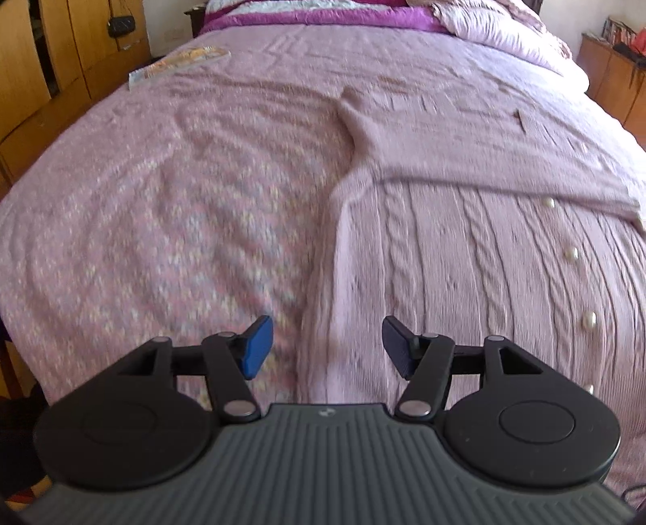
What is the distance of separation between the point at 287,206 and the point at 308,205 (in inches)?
0.70

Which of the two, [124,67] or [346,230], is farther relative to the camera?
[124,67]

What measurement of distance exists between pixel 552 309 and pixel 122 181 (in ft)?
1.387

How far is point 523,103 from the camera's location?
461 mm

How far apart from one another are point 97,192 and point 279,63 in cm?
45.5

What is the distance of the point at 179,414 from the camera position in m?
0.053

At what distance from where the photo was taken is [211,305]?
0.609ft

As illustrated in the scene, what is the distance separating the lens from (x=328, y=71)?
1.585 ft

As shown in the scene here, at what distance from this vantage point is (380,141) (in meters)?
0.274

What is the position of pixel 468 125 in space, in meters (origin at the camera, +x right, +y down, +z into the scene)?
(0.175, -0.151, 0.320)

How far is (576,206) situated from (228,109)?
0.471m

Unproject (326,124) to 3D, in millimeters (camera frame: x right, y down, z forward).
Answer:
(0, -143, 330)

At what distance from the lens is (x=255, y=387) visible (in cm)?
15.6

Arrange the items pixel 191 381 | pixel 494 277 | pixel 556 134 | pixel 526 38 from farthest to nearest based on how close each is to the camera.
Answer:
pixel 526 38 → pixel 556 134 → pixel 494 277 → pixel 191 381

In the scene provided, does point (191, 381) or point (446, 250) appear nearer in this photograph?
point (191, 381)

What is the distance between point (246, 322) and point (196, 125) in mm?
286

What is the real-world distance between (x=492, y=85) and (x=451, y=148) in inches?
17.66

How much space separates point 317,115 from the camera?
13.84 inches

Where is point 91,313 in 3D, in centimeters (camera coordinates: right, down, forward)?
(-17.8, 4.9, 17.2)

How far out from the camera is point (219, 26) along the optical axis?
978mm

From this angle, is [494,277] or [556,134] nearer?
[494,277]

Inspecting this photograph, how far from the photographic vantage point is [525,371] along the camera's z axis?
71 mm

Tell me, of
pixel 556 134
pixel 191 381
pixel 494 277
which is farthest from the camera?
pixel 556 134
